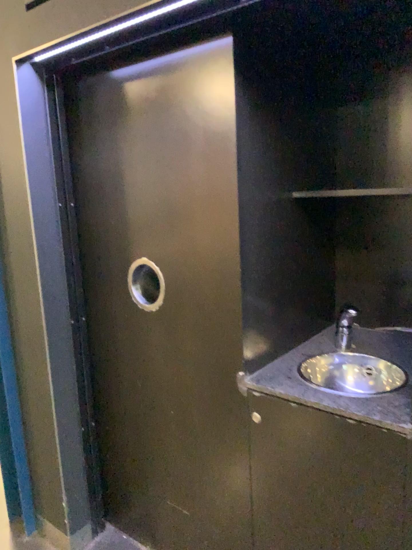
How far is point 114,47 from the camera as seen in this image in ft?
4.44

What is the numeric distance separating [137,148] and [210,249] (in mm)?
434

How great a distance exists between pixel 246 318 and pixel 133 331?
0.51m

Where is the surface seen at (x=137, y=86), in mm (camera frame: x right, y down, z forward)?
(-216, -584, 1466)

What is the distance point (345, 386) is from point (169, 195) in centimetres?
83

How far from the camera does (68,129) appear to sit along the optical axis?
67.5 inches

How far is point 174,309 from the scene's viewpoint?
1.54 metres

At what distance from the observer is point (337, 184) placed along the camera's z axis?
1758mm

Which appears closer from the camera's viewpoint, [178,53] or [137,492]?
[178,53]

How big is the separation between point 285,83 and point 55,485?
171 cm

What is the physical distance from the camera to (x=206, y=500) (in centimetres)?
159

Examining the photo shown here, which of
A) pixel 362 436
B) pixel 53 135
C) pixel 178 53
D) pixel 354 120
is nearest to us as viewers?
pixel 362 436

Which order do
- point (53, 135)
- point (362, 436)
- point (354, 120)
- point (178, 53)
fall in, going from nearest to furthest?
point (362, 436) < point (178, 53) < point (53, 135) < point (354, 120)

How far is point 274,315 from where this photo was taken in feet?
4.90

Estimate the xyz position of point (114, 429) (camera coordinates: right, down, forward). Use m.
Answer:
(-0.37, 0.65, 1.87)

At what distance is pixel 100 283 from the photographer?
177 cm

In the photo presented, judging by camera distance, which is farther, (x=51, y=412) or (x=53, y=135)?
(x=51, y=412)

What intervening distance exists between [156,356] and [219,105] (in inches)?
34.3

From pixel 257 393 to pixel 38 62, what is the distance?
126cm

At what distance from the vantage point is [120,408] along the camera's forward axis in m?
1.82

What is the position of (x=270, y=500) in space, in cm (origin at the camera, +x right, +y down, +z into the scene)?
(20, 71, 141)

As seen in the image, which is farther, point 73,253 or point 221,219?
point 73,253

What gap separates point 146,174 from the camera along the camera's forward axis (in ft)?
4.97
